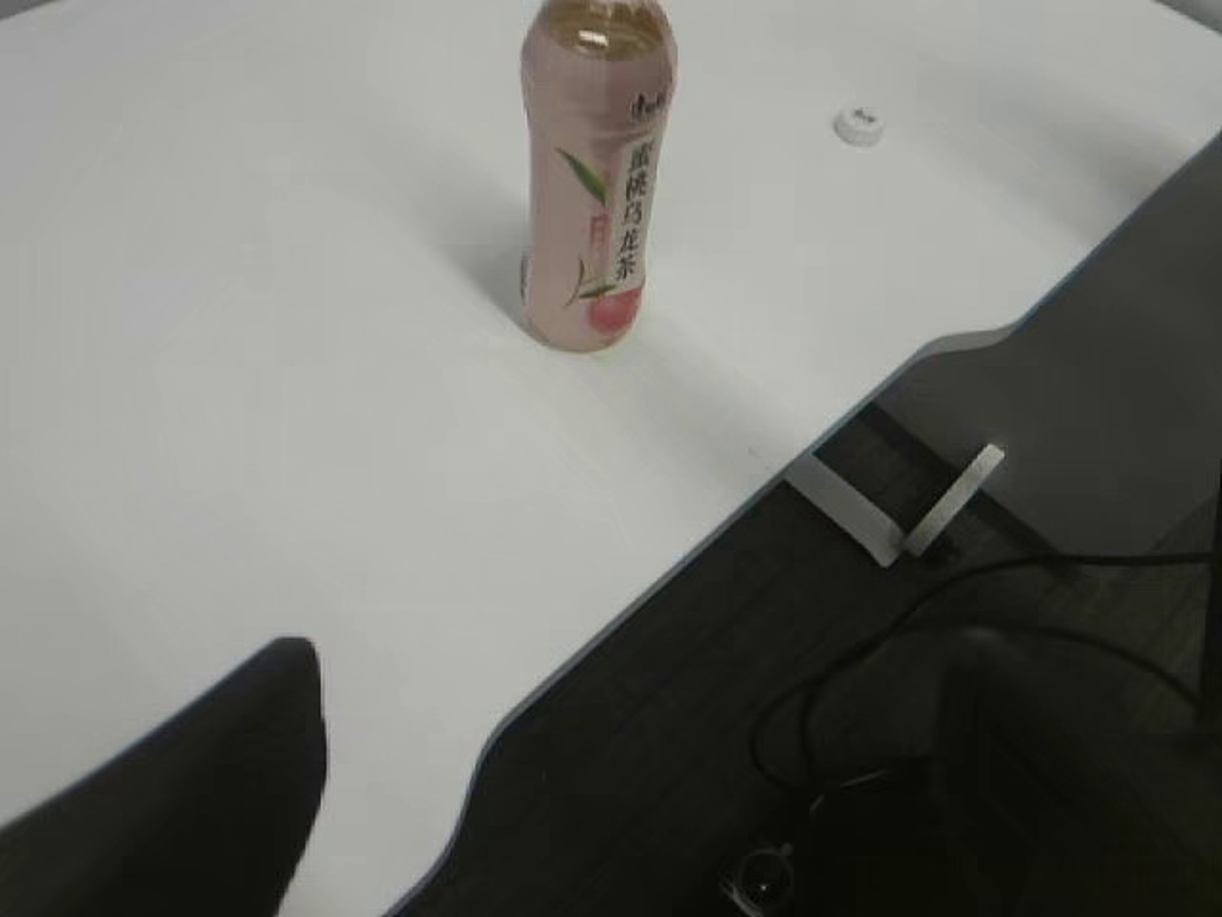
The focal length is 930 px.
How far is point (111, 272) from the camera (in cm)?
39.1
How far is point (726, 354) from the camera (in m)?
0.398
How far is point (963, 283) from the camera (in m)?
0.440
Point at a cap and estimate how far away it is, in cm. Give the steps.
Pixel: (860, 128)
Edges: (833, 127), (883, 127)
Span in pixels = 883 - 833 = 50 px
Physical span ~ 2.5 cm
Depth = focal length * physical span / span in pixels = 930 * 2.5 / 50 = 46.5 cm
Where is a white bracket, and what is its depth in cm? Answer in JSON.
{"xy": [955, 497], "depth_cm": 107.0}
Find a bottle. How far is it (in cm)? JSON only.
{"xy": [596, 191], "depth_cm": 32.2}
